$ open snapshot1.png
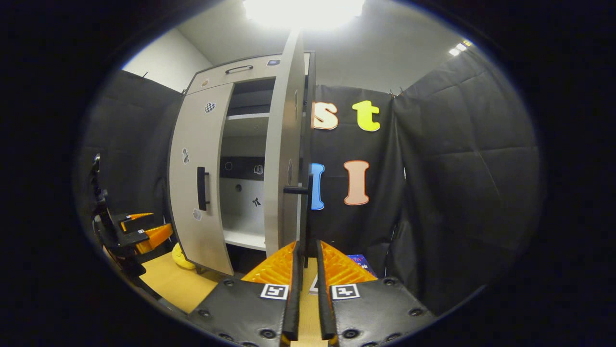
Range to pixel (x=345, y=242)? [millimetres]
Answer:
Its depth is about 889 mm.
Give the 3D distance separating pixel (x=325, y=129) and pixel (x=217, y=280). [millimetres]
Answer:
~1110 mm
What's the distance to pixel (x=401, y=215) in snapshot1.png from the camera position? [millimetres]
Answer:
The camera is 823 mm from pixel (x=401, y=215) in snapshot1.png.
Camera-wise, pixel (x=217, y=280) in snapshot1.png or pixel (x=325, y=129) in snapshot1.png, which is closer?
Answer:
Should be pixel (x=217, y=280) in snapshot1.png.
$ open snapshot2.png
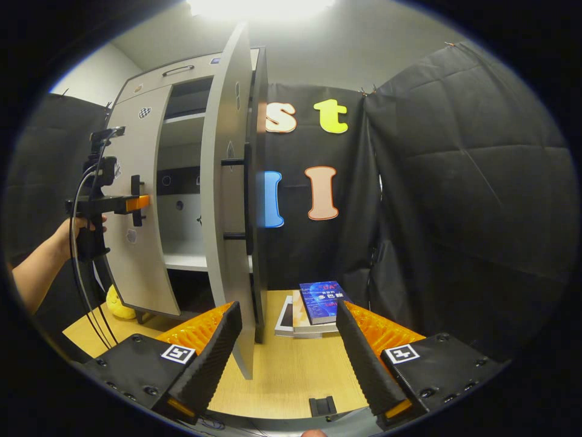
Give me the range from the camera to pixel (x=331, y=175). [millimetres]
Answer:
Roughly 941 mm from the viewpoint.
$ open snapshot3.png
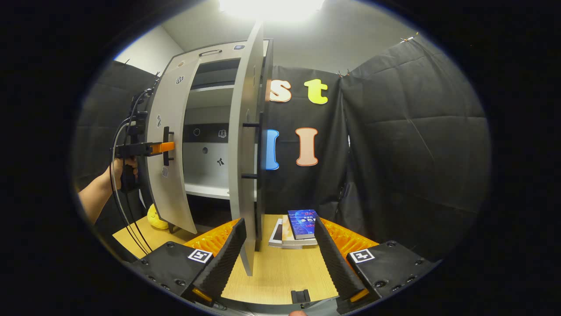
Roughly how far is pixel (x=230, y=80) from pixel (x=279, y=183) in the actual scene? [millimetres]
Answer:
The distance is about 803 mm.
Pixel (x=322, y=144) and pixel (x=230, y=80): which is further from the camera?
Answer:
Pixel (x=322, y=144).
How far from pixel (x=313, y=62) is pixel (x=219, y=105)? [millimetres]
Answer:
Roughly 939 mm in a straight line.
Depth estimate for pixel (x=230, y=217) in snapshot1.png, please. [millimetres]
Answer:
Estimated at 623 mm.
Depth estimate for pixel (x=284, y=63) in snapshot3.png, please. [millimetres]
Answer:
Somewhere near 911 mm.
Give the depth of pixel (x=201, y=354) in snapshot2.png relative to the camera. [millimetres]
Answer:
Close to 65 mm.
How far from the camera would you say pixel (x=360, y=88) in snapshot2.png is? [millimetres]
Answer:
Roughly 917 mm.
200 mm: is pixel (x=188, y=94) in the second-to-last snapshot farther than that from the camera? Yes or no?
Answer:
yes
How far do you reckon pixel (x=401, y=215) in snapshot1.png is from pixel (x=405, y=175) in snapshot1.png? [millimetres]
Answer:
About 287 mm.
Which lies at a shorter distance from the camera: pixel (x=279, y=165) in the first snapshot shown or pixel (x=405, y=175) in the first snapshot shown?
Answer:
Pixel (x=279, y=165) in the first snapshot shown is nearer.
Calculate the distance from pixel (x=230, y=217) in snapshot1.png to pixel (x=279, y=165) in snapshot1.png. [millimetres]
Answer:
Somewhere around 625 mm.
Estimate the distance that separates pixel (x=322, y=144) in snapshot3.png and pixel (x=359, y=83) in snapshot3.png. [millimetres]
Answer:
Estimated: 592 mm.
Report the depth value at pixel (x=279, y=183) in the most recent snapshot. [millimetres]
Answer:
953 mm or so.
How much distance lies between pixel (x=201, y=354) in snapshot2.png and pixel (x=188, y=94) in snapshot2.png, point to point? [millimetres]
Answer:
About 740 mm apart.
